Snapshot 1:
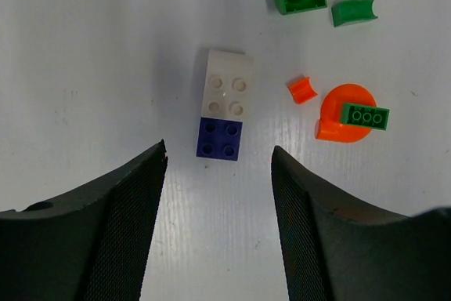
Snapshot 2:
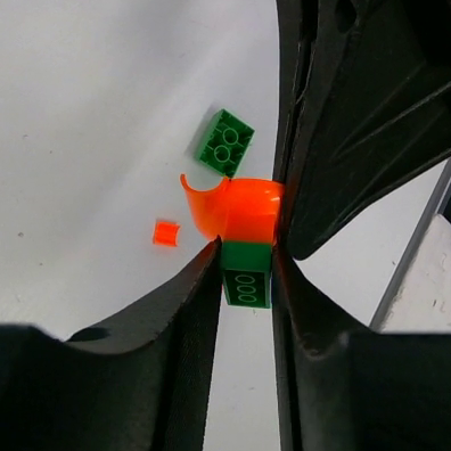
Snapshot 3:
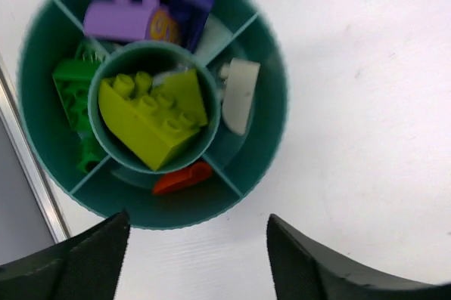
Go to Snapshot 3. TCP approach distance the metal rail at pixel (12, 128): 13 centimeters
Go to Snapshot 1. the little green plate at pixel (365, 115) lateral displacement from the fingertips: Right by 10 centimeters
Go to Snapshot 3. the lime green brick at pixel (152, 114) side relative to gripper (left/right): Left
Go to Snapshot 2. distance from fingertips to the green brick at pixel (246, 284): 1 centimeter
